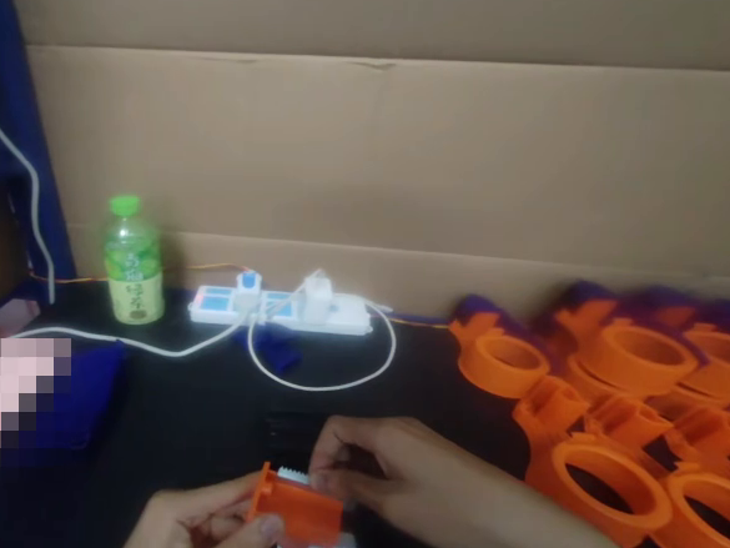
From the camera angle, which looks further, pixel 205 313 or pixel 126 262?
pixel 205 313

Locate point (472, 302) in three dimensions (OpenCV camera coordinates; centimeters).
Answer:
(12.9, 4.6, 57.7)

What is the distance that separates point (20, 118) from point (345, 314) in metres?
0.484

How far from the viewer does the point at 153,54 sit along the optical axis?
330 mm

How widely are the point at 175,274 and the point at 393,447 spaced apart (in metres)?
0.392

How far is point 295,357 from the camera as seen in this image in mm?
466

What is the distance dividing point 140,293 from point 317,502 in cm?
31.1

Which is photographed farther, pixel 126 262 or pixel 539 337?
pixel 539 337

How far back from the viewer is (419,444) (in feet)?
0.822

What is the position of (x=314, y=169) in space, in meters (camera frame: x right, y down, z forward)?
(-0.058, -0.159, 0.445)

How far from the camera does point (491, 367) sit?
48.7 centimetres

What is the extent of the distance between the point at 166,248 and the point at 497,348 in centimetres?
42.2

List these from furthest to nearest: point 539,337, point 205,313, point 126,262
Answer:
point 539,337 → point 205,313 → point 126,262

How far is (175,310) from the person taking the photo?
1.639ft

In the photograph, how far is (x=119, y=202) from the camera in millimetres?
357

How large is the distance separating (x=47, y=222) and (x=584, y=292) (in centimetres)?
67.6

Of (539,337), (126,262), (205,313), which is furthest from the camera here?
(539,337)

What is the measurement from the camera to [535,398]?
19.16 inches

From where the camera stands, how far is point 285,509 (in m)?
0.264

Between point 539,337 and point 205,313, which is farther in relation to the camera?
point 539,337

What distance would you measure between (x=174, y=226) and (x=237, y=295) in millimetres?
145

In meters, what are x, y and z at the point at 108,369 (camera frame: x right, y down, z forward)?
(-0.249, 0.126, 0.356)

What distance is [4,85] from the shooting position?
1.003ft
